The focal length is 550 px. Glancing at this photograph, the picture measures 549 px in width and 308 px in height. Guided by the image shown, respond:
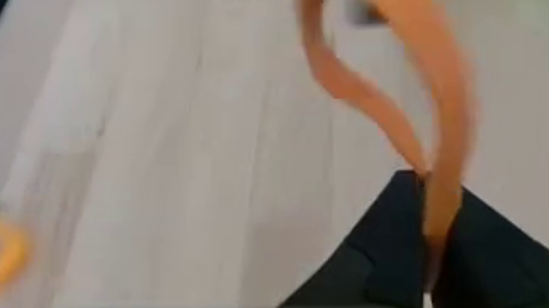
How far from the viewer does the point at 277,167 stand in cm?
34.3

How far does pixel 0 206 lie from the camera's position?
347 millimetres

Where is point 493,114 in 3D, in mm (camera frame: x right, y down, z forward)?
(145, -25, 348)

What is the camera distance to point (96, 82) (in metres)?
0.38

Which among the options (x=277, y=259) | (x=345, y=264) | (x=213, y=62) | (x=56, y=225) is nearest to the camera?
(x=345, y=264)

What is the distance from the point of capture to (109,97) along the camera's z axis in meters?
0.38

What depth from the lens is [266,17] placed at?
40.2 cm

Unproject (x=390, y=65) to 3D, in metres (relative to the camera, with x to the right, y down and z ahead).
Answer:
(0.080, -0.061, 0.374)

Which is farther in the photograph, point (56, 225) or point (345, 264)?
point (56, 225)

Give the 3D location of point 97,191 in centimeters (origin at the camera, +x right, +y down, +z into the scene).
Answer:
(-10.0, 2.1, 34.6)

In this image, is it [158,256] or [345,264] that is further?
[158,256]

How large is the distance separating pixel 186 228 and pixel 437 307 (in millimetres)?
251

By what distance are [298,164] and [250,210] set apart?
40 millimetres

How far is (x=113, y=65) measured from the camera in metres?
0.39

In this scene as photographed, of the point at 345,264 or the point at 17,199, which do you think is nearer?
the point at 345,264

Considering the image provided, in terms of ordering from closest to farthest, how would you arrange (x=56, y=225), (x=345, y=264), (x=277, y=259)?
(x=345, y=264)
(x=277, y=259)
(x=56, y=225)

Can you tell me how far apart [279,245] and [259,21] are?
0.17 meters

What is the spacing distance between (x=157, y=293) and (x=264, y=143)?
10.3 centimetres

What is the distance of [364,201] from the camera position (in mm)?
327

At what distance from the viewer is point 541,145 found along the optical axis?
0.33 meters

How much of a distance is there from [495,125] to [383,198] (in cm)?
28.5

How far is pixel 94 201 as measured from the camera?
0.34m

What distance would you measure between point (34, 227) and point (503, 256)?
315 mm
